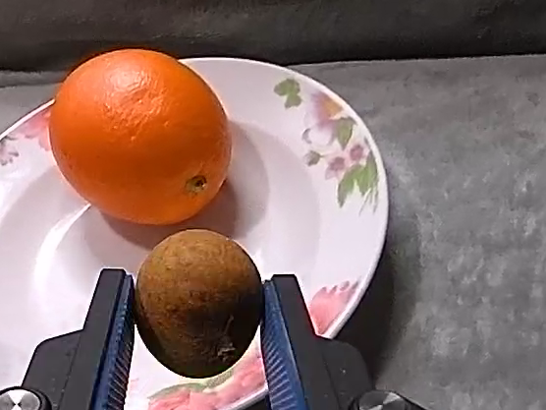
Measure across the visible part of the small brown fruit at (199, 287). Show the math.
Physical size: about 3.1 cm
Edges: (199, 229), (199, 380)
Apparent size = 380 - 229 = 151 px
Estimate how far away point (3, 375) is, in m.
0.185
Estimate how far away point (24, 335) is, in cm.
20.7
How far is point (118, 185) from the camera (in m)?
0.215
